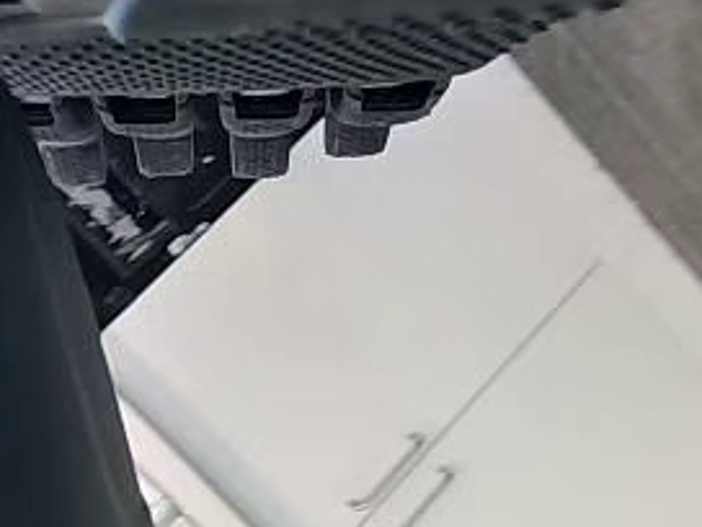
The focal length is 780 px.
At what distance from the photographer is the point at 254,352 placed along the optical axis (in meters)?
0.98

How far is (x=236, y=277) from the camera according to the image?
986mm

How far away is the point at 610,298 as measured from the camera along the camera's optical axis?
47.54 inches

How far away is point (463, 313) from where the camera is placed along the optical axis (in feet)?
3.64

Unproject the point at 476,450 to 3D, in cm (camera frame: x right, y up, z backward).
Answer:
(16.4, -25.3, -108.7)

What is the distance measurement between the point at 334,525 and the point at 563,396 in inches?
14.98

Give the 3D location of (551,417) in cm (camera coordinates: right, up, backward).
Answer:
(27.0, -21.5, -114.2)

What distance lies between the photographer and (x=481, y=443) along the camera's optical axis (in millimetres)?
1092

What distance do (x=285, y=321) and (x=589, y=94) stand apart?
52.8cm

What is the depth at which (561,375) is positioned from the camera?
1.16 meters

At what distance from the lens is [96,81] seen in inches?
3.47

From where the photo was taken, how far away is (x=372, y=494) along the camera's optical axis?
1.02 meters

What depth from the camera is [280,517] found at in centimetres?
96.4

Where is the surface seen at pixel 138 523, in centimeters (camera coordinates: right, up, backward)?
(-1.9, -2.4, -6.9)
